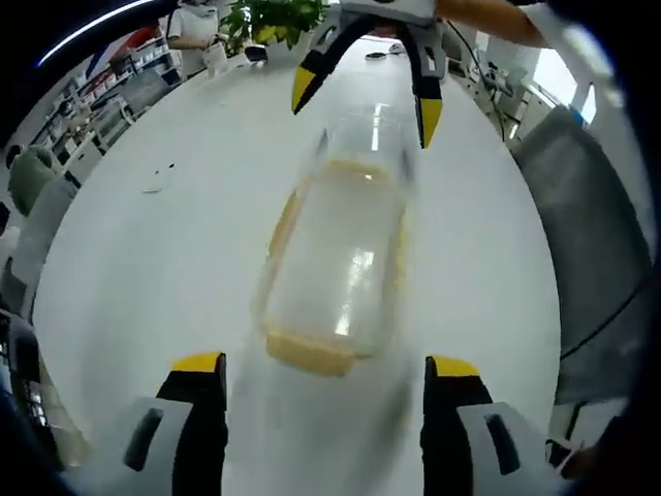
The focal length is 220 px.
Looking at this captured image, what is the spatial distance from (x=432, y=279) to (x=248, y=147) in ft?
0.953

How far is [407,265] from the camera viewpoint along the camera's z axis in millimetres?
185

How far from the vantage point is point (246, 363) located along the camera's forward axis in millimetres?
152

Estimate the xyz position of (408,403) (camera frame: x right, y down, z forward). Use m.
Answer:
(0.063, 0.114, 0.132)

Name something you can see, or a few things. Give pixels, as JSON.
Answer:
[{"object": "round white table", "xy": [134, 269]}]

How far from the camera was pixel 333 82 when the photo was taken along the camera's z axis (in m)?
0.390

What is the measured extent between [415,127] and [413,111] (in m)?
0.071

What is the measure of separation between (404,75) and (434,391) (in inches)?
27.15

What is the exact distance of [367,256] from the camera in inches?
7.46

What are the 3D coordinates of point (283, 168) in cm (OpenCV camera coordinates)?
(-5.3, -10.4, 24.7)

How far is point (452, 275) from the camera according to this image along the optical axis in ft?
0.583

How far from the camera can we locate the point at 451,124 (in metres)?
0.300

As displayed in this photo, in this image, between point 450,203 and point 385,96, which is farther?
point 385,96

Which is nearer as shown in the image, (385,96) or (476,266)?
(476,266)

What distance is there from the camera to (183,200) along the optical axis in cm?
23.7

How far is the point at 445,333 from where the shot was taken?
15.5 centimetres

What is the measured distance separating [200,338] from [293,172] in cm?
20.3

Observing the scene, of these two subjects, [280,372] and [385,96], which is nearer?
[280,372]
